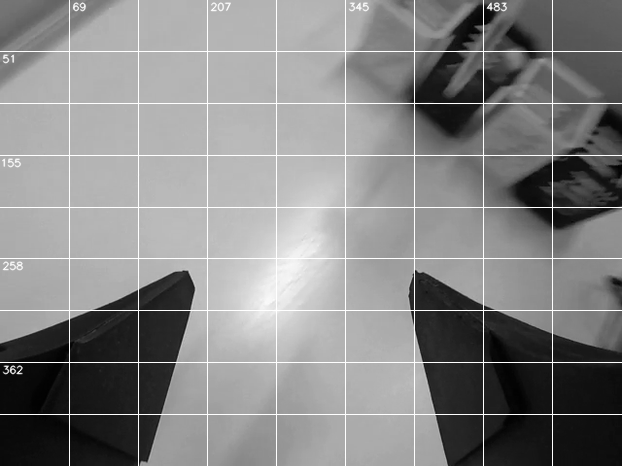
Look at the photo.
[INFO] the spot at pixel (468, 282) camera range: 0.43 m
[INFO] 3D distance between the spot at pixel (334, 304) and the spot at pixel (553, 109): 0.34 m
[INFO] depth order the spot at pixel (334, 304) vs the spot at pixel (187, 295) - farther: the spot at pixel (334, 304)
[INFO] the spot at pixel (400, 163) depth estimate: 0.46 m
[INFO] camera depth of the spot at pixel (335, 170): 0.44 m
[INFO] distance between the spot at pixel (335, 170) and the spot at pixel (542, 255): 0.27 m
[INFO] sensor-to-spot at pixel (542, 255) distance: 0.46 m
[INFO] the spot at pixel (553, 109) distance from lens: 0.44 m
